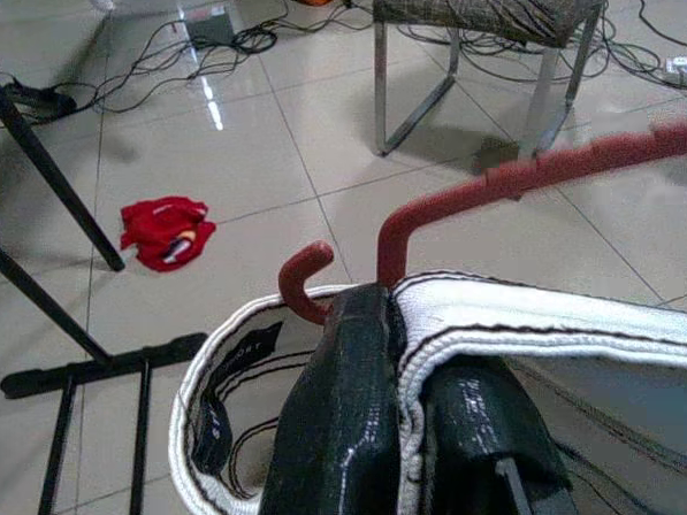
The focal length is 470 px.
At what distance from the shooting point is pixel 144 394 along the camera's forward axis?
0.850 m

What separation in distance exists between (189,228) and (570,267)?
849 mm

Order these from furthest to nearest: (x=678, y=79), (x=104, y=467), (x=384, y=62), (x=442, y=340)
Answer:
1. (x=678, y=79)
2. (x=384, y=62)
3. (x=104, y=467)
4. (x=442, y=340)

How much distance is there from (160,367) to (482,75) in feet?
3.978

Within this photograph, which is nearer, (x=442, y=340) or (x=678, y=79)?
(x=442, y=340)

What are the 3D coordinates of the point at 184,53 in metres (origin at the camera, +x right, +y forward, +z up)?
(-0.565, 1.662, 0.726)

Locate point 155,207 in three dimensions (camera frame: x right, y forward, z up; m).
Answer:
(-0.448, 1.119, 0.119)

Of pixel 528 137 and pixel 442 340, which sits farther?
pixel 528 137

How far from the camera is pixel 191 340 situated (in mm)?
902

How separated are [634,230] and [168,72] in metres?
1.480

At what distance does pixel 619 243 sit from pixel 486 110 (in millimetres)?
535

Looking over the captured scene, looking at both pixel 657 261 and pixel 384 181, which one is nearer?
pixel 657 261

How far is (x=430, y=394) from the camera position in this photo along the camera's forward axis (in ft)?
0.192

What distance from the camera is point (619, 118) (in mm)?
1233

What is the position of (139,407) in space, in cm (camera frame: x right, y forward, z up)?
(-36.4, 83.5, -26.9)

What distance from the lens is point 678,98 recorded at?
1264 mm

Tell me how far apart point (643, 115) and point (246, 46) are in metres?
1.288

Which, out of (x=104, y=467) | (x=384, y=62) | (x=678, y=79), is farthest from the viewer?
(x=678, y=79)

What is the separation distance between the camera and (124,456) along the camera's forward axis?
0.806m

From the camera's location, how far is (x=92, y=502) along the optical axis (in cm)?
76.8

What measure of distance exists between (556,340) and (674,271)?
3.571ft

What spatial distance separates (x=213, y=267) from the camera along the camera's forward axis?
104.9 centimetres

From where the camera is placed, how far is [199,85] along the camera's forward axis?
152.3cm
